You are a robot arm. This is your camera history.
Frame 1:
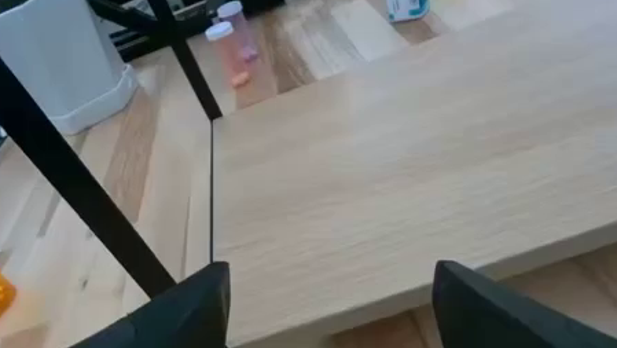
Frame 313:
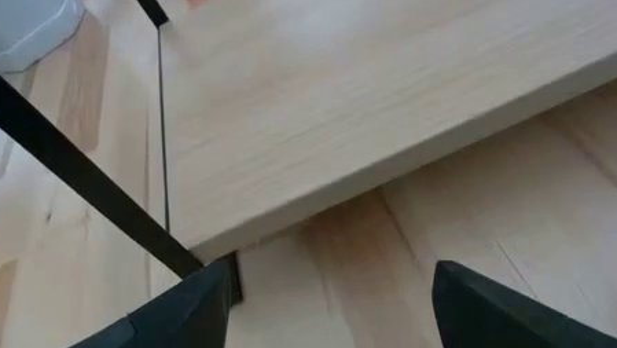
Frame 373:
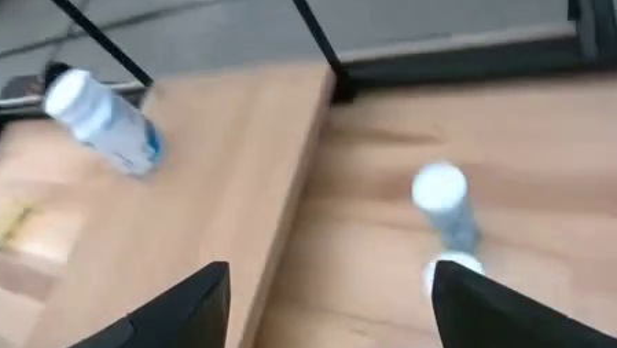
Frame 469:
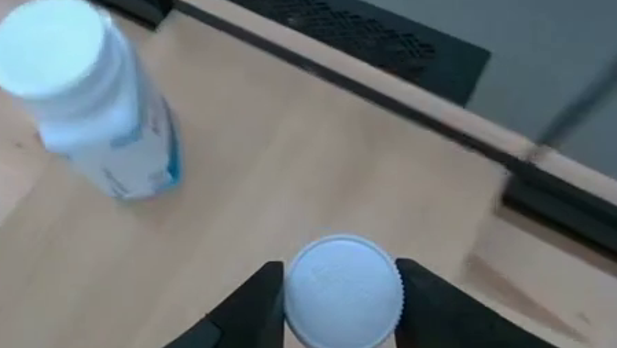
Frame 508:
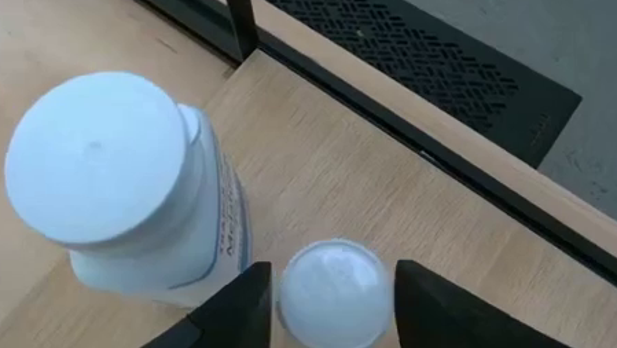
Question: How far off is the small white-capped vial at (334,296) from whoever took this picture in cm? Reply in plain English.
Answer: 9.6 centimetres, roughly.

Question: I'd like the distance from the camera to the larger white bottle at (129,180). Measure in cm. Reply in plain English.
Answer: About 8.9 centimetres from the camera.

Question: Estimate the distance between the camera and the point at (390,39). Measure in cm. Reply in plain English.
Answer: Around 57.9 centimetres.

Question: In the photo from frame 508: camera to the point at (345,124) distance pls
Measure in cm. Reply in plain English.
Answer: Depth: 18.5 centimetres.

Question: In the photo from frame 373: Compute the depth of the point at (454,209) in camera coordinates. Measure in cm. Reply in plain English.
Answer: Maybe 22.1 centimetres.

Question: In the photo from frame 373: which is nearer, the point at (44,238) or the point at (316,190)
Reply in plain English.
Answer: Closer: the point at (316,190)

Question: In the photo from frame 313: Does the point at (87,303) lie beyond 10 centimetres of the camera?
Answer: Yes

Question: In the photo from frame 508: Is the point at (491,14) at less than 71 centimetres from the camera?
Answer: No

